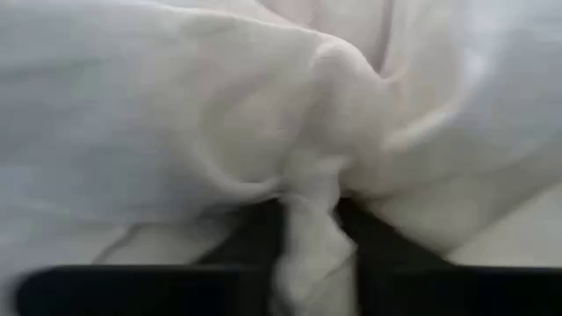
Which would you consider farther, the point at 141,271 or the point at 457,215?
the point at 457,215

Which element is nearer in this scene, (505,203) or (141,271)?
(141,271)

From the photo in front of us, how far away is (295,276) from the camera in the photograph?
0.267 ft

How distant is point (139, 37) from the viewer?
9.2cm

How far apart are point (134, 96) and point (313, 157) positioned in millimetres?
63

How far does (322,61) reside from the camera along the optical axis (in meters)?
0.10

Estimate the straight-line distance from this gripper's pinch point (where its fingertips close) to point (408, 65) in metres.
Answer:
0.07

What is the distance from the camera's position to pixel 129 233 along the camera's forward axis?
105 mm

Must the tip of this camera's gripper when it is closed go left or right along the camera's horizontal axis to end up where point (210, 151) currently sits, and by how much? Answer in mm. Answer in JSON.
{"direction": "left", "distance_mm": 35}

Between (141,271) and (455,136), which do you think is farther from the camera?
(455,136)

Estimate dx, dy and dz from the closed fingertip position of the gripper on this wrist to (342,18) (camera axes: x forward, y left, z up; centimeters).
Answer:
(1.6, -1.6, 8.2)

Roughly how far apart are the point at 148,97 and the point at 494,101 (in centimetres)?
11.6

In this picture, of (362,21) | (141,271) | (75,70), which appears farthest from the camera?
(362,21)

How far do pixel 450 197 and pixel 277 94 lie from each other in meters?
0.07

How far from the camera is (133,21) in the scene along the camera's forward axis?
0.09m

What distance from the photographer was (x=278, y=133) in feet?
0.32

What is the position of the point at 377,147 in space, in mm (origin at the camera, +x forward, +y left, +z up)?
(101, -33, 5)

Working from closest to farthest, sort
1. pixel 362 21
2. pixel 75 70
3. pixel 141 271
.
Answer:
1. pixel 141 271
2. pixel 75 70
3. pixel 362 21

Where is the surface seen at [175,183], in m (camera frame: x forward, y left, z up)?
(0.097, 0.037, -0.008)

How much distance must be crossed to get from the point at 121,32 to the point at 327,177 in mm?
84

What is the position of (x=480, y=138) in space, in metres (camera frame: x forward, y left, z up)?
(0.098, -0.069, 0.008)

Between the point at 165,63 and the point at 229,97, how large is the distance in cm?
2.3

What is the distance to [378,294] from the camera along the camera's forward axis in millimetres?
64

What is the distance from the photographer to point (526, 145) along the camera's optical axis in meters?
0.10

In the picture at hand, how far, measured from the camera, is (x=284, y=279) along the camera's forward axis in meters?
0.08
